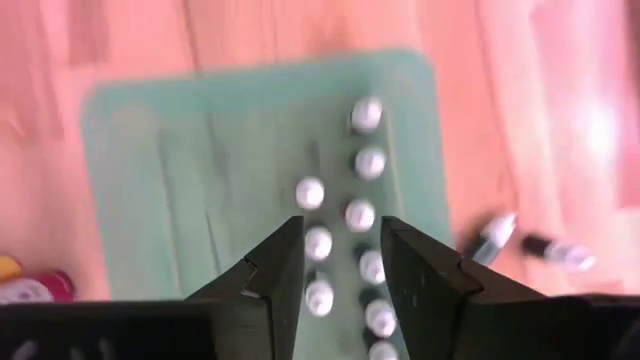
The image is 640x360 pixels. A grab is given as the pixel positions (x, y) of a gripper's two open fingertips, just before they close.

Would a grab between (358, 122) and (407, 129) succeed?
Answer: No

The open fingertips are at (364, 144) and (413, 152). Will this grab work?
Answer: No

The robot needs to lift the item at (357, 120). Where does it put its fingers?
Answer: [[319, 113], [399, 124]]

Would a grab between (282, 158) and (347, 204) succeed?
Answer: No

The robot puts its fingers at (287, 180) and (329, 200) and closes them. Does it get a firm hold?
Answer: Yes

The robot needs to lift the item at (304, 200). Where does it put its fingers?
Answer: [[282, 201], [334, 180]]

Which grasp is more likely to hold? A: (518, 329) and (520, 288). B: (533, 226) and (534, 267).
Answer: B

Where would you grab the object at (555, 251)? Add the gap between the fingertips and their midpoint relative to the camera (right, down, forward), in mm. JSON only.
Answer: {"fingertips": [[546, 271], [549, 221]], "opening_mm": 38, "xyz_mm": [171, 51, 239]}

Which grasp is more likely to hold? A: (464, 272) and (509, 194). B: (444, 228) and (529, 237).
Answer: A

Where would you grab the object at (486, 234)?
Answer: [[468, 218], [507, 247]]

